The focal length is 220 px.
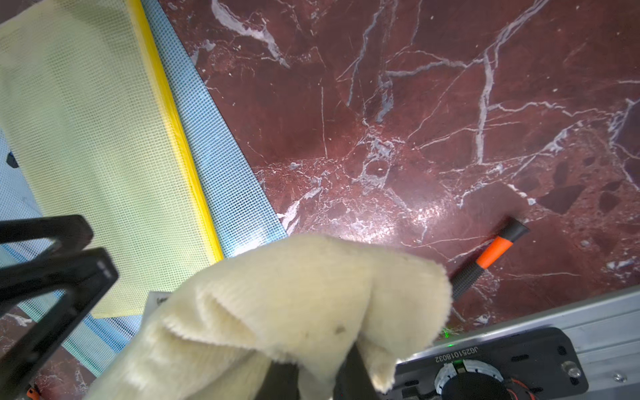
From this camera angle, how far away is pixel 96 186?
0.939 feet

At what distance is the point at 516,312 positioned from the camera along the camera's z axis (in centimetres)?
22.8

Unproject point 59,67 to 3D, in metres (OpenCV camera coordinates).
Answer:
(-0.289, -0.137, 0.253)

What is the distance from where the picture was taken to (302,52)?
203 millimetres

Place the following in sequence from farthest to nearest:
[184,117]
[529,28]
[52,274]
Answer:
[184,117] → [529,28] → [52,274]

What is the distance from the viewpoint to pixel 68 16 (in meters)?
0.23

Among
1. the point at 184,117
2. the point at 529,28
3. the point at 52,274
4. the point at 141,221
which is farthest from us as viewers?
the point at 141,221

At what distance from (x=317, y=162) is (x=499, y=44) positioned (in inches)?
6.73

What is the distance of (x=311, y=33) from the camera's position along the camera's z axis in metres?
0.20

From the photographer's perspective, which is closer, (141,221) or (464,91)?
(464,91)

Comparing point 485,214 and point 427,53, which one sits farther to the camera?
point 485,214

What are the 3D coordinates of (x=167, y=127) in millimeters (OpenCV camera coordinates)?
(-162, -72, 246)

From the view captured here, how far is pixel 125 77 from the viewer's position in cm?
24.0

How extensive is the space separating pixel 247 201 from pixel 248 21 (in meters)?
0.16

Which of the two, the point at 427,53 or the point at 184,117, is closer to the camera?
the point at 427,53

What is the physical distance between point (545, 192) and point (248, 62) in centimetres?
28.9

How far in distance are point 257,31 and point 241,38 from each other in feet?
0.06

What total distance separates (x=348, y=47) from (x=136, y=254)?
13.76 inches

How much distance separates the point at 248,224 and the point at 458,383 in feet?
0.89

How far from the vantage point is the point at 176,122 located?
0.793ft

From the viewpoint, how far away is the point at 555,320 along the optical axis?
0.724 feet

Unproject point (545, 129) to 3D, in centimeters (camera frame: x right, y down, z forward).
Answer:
(19.0, -5.3, 18.4)

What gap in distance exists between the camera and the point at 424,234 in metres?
0.22
